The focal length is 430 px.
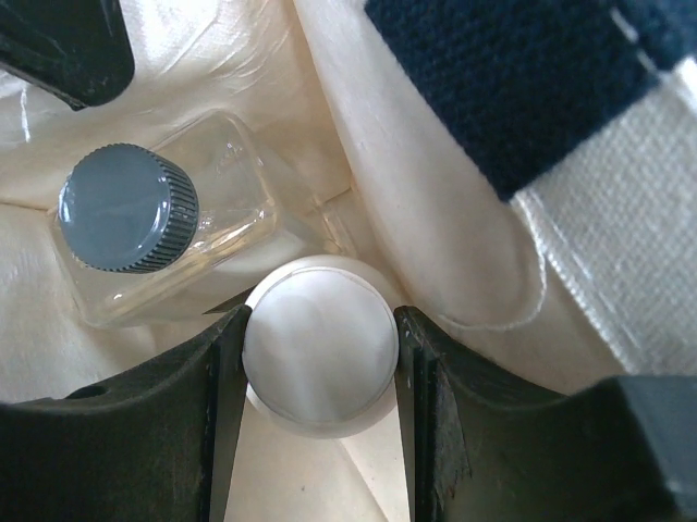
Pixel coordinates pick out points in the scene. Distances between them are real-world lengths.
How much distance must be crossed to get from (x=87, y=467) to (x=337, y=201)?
0.211 metres

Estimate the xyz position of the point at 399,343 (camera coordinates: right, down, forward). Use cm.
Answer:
(1.5, 2.4, 13.3)

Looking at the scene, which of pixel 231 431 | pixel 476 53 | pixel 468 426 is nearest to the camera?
pixel 476 53

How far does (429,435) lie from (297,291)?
0.052 metres

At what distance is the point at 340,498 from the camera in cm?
26.6

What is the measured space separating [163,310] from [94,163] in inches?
2.06

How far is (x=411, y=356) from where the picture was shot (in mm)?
122

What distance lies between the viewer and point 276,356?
0.123 metres

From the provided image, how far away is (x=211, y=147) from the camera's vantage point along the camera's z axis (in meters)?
0.127

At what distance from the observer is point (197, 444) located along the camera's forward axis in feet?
0.298

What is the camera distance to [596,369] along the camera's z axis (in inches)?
2.77

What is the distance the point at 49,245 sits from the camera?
0.460ft

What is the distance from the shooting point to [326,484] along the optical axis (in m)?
0.261

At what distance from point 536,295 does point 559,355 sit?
0.012m

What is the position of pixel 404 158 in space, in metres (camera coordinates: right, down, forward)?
(0.011, -0.022, 0.087)

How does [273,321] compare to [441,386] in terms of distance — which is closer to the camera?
[441,386]

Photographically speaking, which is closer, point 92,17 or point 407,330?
point 92,17
